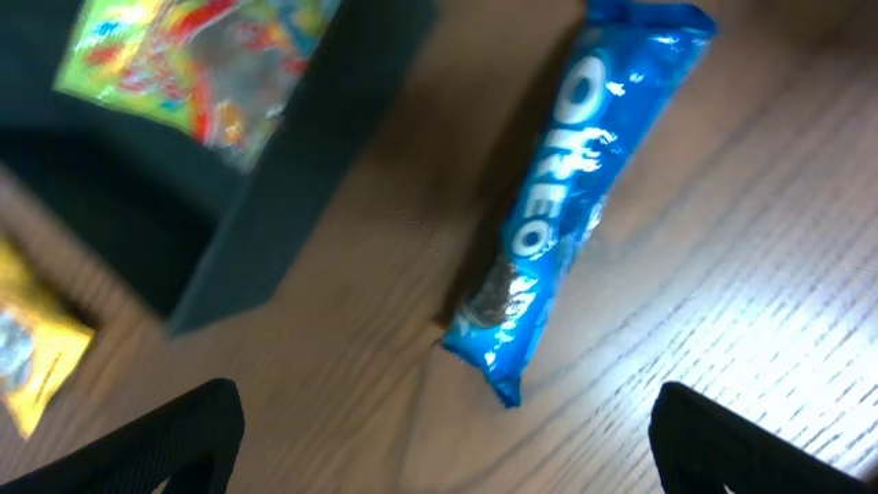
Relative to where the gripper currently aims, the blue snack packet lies 0.076 m to the right and 0.068 m up.
